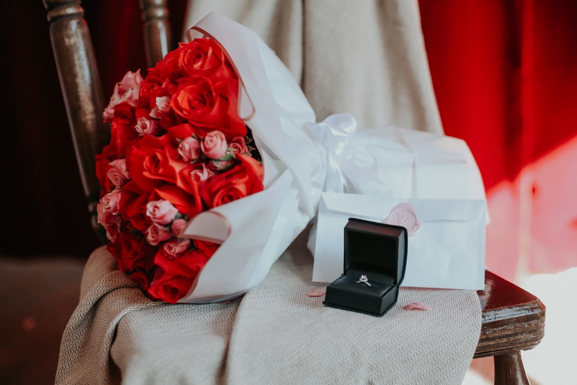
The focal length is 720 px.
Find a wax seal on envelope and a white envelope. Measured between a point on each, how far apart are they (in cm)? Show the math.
Wax seal on envelope: at (404, 217), depth ≈ 71.1 cm
White envelope: at (426, 248), depth ≈ 70.0 cm
Offset across the image ≈ 3.6 cm
Depth offset = 71.1 - 70.0 = 1.1 cm
Straight-line distance = √(offset across the image² + depth offset²) = √(3.6² + 1.1²) = 3.8 cm
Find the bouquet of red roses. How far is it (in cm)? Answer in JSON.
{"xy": [172, 165], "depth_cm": 62.2}
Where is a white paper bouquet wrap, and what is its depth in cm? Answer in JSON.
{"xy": [312, 174], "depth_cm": 72.6}
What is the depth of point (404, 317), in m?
0.63
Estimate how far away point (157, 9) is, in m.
0.85
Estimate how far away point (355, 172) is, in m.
0.77
